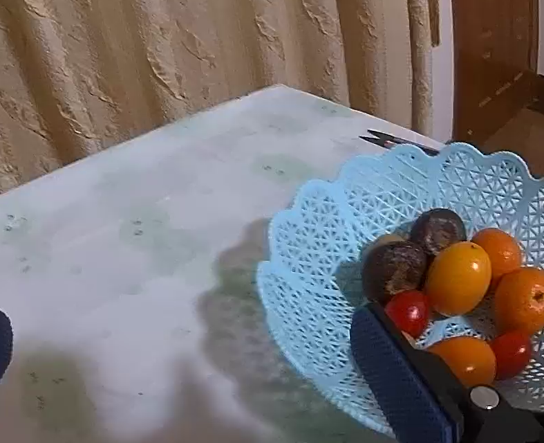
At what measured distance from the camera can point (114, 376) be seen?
23.4 centimetres

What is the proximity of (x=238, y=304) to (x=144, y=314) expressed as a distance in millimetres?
64

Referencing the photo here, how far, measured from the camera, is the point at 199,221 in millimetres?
350

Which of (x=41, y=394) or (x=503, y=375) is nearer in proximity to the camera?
(x=503, y=375)

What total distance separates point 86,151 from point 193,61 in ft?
0.94

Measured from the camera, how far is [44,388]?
0.742 feet

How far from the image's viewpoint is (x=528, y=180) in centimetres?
25.6

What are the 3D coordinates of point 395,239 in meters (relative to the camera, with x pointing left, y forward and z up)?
(-0.078, 0.260, -0.012)

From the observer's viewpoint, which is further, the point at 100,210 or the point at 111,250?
the point at 100,210

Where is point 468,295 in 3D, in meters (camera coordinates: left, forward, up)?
(-0.111, 0.216, -0.042)

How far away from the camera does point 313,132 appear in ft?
1.47

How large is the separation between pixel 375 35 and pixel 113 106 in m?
0.57

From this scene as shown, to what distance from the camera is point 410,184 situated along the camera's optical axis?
0.30 metres

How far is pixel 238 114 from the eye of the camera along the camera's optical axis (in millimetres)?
502

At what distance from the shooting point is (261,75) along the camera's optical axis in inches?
31.02

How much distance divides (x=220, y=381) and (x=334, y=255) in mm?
106

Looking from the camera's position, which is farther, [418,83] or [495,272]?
[418,83]

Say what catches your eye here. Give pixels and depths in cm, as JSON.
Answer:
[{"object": "light blue lattice basket", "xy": [330, 237], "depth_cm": 27.7}]
